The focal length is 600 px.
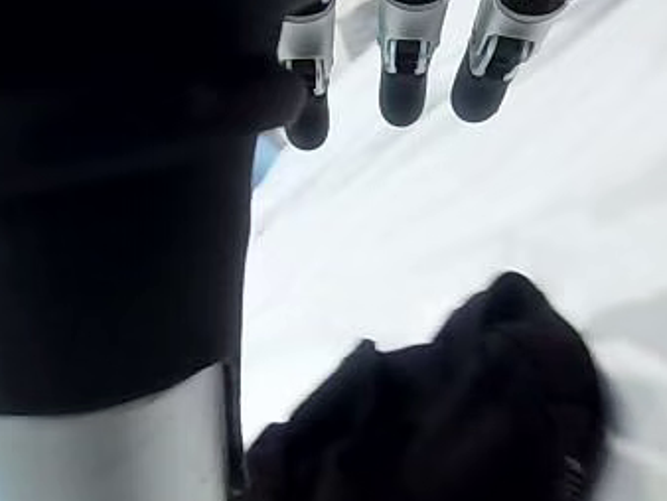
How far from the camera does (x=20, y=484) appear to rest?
0.206ft

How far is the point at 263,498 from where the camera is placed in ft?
0.682

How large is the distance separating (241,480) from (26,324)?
4.0cm

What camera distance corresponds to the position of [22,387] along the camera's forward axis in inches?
2.35

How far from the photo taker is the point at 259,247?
0.653 m

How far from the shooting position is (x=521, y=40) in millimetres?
155

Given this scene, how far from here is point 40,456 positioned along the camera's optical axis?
0.062 m

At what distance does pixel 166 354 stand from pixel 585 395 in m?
0.166

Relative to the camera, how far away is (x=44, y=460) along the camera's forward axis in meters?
0.062

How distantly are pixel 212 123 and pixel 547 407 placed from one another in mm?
169

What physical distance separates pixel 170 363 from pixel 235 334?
1.0cm

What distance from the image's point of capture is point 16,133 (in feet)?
0.154

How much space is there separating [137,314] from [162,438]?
0.053ft

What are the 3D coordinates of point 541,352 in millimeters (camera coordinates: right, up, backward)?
(71, -35, -204)

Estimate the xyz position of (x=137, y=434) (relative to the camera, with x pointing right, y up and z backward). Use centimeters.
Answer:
(-2.1, -2.0, -6.4)

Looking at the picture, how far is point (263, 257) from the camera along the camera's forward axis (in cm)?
63.3

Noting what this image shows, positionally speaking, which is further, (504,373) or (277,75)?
(504,373)

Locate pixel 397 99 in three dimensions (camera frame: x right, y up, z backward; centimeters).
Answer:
(2.0, 4.8, -18.8)
